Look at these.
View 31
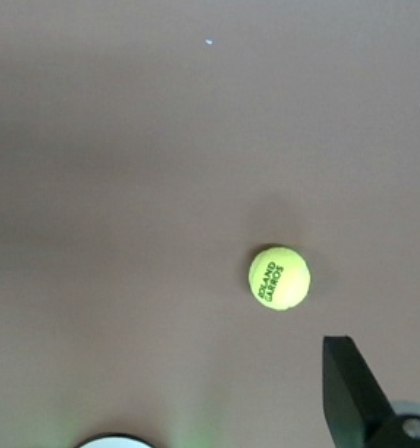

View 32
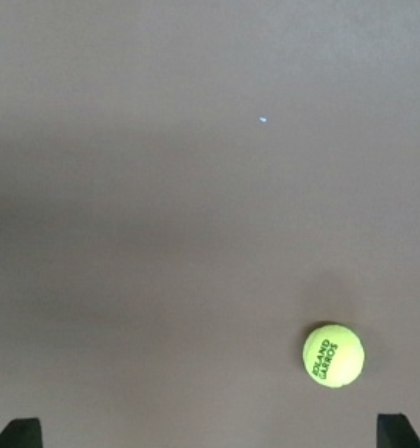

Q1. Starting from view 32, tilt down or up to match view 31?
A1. down

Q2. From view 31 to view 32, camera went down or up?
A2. up

